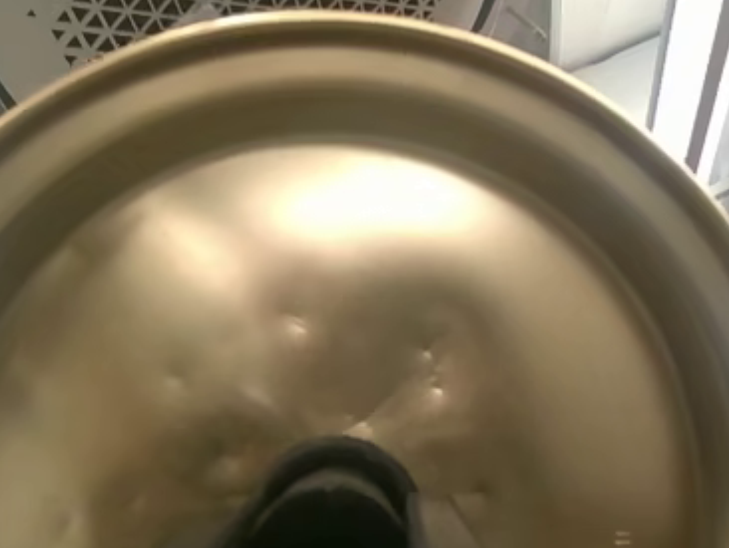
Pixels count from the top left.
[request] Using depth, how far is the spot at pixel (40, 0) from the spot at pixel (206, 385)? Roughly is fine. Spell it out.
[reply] One hundred twelve centimetres.
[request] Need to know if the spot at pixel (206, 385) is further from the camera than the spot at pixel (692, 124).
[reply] No.
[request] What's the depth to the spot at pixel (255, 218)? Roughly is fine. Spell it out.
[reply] Fifteen centimetres.
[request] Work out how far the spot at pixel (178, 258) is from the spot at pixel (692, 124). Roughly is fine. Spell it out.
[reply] Two hundred fourteen centimetres.
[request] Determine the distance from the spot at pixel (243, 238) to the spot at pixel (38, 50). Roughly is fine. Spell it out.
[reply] One hundred fifteen centimetres.
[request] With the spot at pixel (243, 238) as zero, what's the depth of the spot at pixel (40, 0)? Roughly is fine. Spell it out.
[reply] Ninety-seven centimetres.
